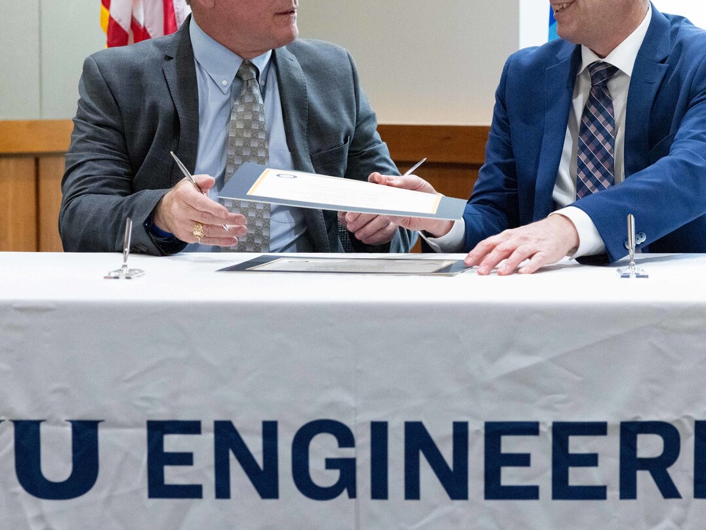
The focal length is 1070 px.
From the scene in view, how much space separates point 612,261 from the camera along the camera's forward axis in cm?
156

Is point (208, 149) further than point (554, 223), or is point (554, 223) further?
point (208, 149)

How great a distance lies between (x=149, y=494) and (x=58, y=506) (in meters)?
0.11

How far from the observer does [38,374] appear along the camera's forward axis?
1.31 meters

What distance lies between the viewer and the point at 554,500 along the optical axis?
1271 millimetres

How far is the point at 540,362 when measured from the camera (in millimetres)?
1259

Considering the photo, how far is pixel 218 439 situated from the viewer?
130cm

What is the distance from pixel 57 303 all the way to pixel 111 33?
2.38 metres

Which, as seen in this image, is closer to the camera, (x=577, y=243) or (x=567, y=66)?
(x=577, y=243)

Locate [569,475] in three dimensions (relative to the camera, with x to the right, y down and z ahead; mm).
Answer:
(255, 247, 1269)

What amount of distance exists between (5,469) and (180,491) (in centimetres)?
21

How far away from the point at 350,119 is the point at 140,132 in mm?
433

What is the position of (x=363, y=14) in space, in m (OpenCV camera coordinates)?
(0.04, -0.86, 3.66)

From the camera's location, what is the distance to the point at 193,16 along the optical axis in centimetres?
221

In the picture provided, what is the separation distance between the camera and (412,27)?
354cm

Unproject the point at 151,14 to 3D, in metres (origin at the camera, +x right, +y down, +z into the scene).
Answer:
(-0.67, -0.83, 3.54)

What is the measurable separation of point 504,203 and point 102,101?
2.69 ft

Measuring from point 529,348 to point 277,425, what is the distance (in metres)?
0.31

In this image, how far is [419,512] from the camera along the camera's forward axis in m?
1.29

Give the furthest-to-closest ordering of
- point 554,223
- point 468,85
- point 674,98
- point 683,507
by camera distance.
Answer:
point 468,85 → point 674,98 → point 554,223 → point 683,507

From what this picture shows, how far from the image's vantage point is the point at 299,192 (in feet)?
4.96

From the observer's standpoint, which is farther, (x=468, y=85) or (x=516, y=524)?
(x=468, y=85)

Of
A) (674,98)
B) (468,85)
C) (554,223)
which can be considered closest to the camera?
(554,223)
